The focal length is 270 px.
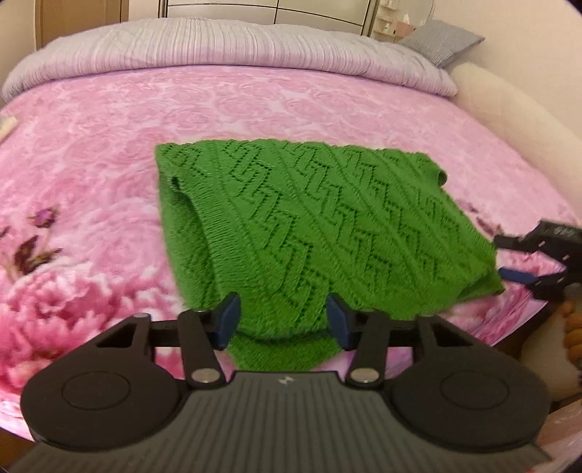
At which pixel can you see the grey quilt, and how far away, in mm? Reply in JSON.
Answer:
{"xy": [218, 47], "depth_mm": 719}

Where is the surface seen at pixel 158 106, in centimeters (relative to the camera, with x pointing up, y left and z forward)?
(27.1, 27.1, 48.7)

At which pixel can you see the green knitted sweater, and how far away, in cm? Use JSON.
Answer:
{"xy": [320, 232], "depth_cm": 24.7}

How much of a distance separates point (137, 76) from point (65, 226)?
0.650 m

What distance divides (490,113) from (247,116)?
3.698 ft

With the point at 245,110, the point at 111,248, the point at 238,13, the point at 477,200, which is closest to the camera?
the point at 111,248

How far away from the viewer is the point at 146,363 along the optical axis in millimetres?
60

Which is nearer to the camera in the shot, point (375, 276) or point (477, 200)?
point (375, 276)

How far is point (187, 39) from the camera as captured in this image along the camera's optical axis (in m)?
0.690

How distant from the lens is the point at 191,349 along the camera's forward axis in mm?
72

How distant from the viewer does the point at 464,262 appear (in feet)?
0.842

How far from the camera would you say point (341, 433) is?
4.3 cm

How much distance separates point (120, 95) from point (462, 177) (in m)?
0.813

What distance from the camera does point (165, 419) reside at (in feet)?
0.142

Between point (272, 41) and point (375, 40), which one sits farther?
point (375, 40)

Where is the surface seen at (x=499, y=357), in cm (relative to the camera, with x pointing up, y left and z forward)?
(-3.6, -6.2, 5.5)

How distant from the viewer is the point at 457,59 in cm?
101.1

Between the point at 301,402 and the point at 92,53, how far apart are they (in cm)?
104.9

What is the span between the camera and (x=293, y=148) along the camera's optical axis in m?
0.327
